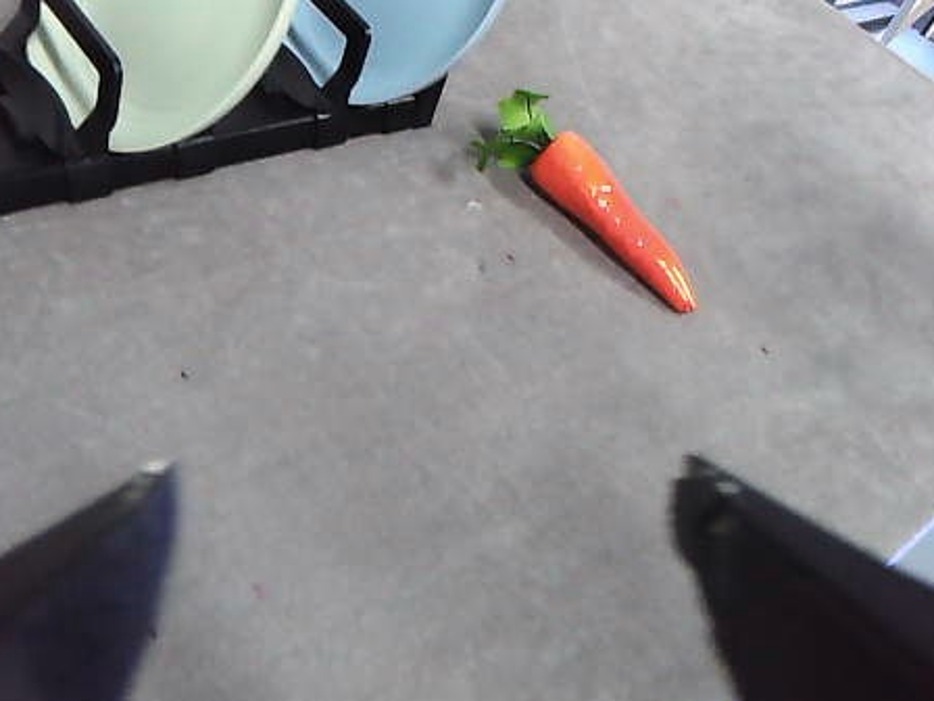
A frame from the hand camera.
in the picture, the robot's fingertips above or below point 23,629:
above
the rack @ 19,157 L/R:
left
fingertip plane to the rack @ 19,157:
367 mm
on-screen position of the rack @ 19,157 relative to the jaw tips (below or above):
above
